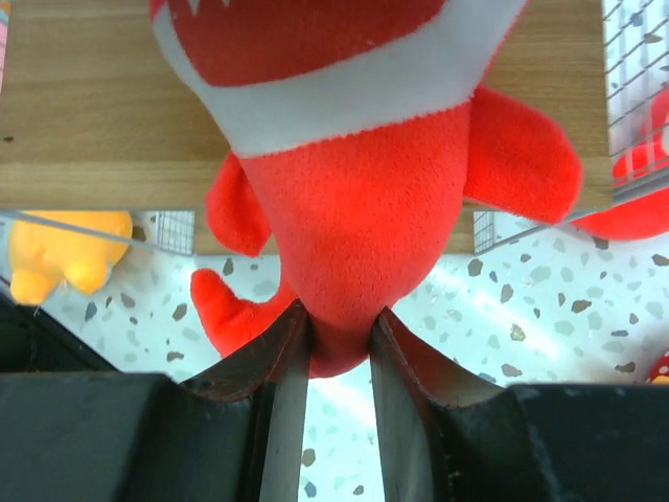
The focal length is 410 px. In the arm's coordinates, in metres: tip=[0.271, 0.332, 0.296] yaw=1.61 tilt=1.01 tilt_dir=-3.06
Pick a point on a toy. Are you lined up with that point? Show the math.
Toy: pixel (351, 107)
Spot straight below the gripper: (338, 306)
Offset right in the picture ≈ 0.009 m
Offset up in the picture ≈ 0.043 m
Picture right, in the arm's axes = (cos(yaw), sin(yaw)) = (cos(1.61), sin(1.61)) = (-0.039, 0.999)
Picture up, in the arm's axes = (-sin(yaw), cos(yaw)) = (-0.999, -0.039)
Move = offset right · picture right + offset up · picture up = 0.009 · (-0.039, 0.999) + 0.043 · (-0.999, -0.039) = (-0.043, 0.007) m
Target = tip + move = (0.271, 0.332) + (-0.043, 0.007) = (0.228, 0.339) m
Length of the move = √((-0.043)² + 0.007²) = 0.044 m
Lined up (within 0.02 m)? 0.044 ≥ 0.02, so no
